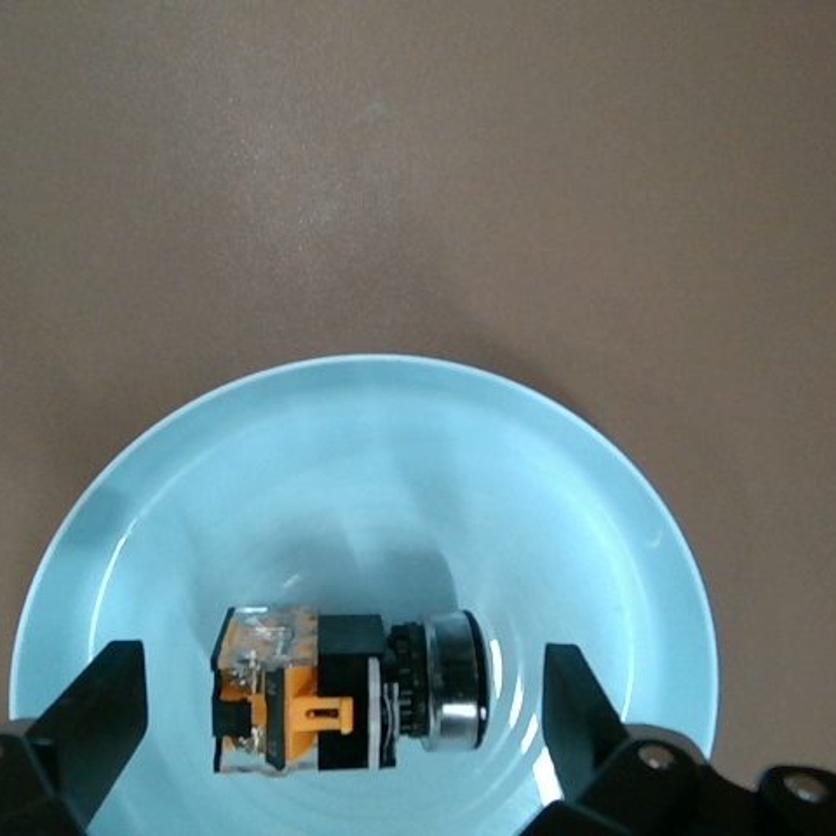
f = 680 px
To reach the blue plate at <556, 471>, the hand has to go right.
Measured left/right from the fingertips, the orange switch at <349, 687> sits 0.1 cm to the right.
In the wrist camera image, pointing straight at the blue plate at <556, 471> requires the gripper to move up.
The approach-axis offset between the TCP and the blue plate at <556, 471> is 2.9 cm.
